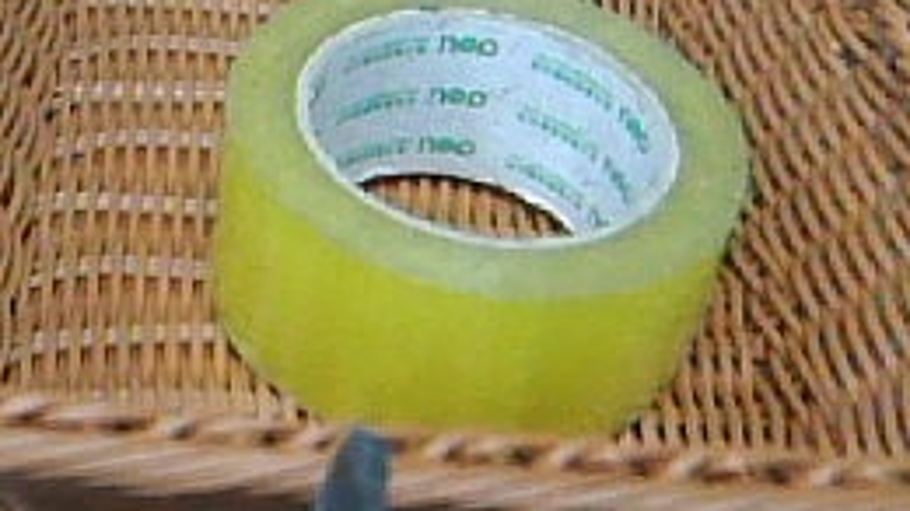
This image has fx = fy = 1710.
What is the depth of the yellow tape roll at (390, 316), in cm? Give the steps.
Actual size ≈ 10.2 cm
Edge pixels: (223, 180), (728, 228)
Size in the image = √((728 − 223)² + (228 − 180)²) = 507 px
Depth = focal length × actual size ÷ size in the image = 1710 × 10.2 ÷ 507 = 34.4 cm
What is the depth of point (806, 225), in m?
0.402
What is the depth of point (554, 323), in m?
0.324
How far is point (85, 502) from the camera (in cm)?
31.2
